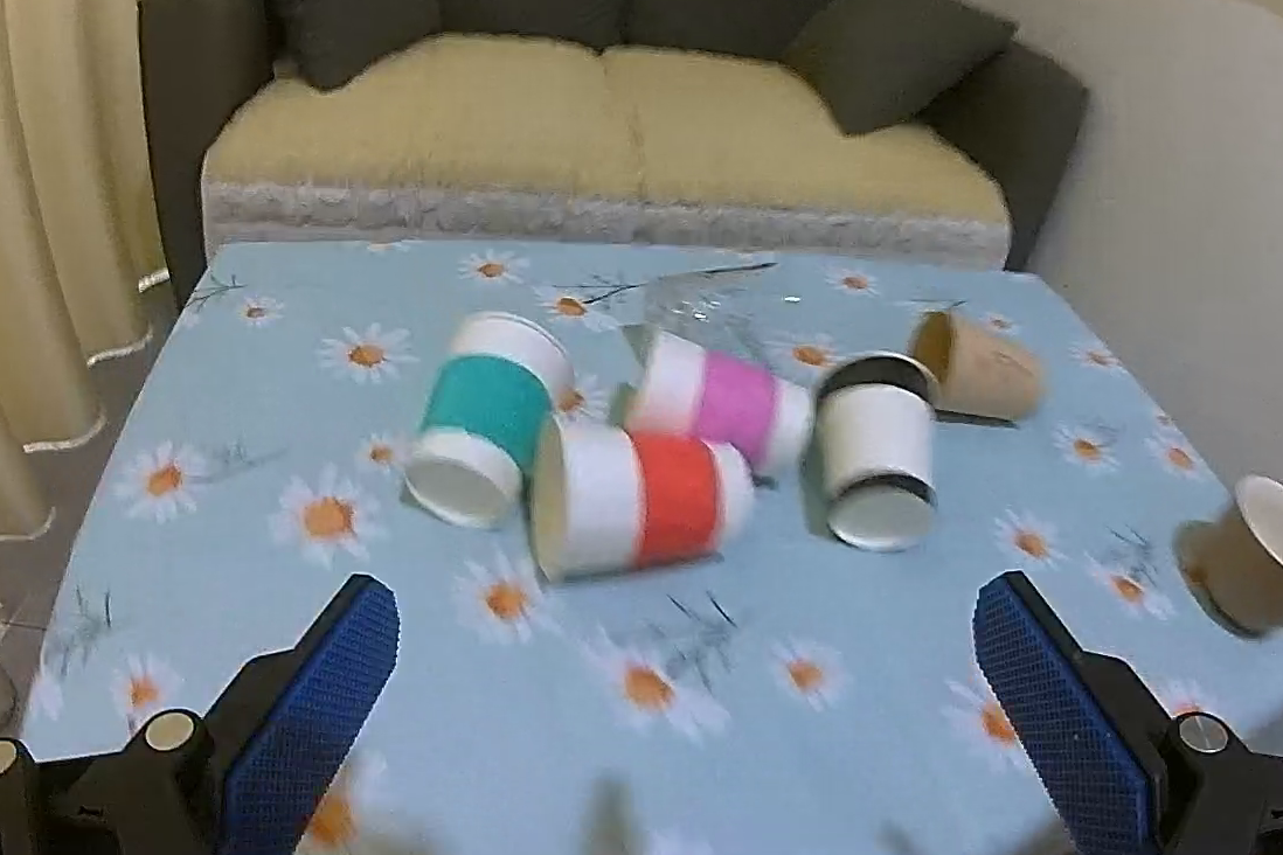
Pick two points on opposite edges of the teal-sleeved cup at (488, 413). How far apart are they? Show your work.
Physical size ≈ 10.9 cm
Edges: (439, 516), (531, 323)
Apparent size = √((531 - 439)² + (516 - 323)²) = 214 px
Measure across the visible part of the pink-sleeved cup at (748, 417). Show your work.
Physical size ≈ 9.3 cm
Edges: (643, 378), (807, 440)
Apparent size = √((807 - 643)² + (440 - 378)²) = 175 px
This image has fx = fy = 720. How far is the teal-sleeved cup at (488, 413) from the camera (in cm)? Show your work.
Depth = focal length × physical size / apparent size = 720 × 10.9 / 214 = 36.7 cm
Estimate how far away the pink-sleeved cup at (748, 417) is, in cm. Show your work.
Depth = focal length × physical size / apparent size = 720 × 9.3 / 175 = 38.3 cm
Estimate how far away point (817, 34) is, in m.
1.148
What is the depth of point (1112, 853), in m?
0.060
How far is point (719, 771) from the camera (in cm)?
26.7
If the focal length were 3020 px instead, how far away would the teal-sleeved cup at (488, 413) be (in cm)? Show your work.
Depth = focal length × physical size / apparent size = 3020 × 10.9 / 214 = 153.8 cm
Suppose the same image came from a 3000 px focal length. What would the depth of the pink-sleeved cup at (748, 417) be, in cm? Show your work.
Depth = focal length × physical size / apparent size = 3000 × 9.3 / 175 = 159.4 cm
